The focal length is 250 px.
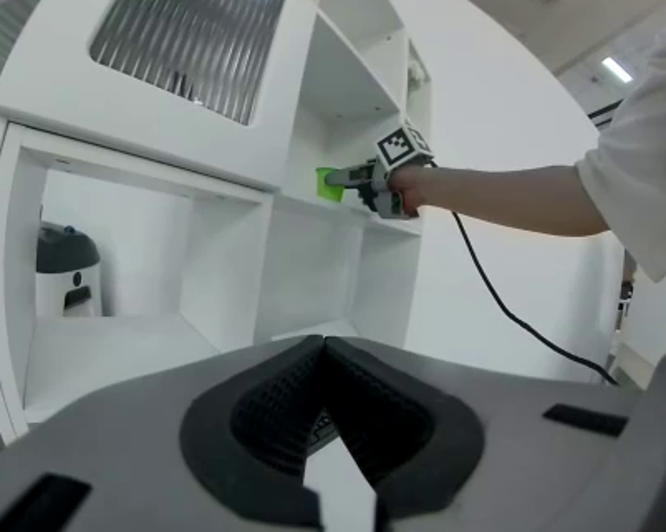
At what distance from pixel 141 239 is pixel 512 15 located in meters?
5.333

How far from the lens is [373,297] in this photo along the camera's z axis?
39.42 inches

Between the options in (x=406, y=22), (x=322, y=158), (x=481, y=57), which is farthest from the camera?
(x=481, y=57)

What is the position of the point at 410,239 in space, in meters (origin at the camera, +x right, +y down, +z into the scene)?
(0.285, -0.093, 0.906)

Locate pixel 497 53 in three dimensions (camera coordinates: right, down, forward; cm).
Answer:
(102.6, -120.2, 100.5)

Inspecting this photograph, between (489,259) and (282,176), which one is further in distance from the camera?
(489,259)

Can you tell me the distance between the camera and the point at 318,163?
726mm

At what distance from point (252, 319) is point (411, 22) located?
145.6cm

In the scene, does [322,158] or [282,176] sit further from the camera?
[322,158]

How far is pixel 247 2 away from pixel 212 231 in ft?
1.101

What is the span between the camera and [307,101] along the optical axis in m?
0.598

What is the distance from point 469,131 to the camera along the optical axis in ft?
3.155

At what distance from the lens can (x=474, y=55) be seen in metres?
0.958

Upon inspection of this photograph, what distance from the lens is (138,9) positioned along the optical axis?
113 millimetres

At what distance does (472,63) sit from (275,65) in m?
1.348

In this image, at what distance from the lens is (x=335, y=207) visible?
1.450 feet

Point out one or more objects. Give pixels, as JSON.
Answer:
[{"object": "cup", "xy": [330, 193]}]

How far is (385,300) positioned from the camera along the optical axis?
97.3 cm
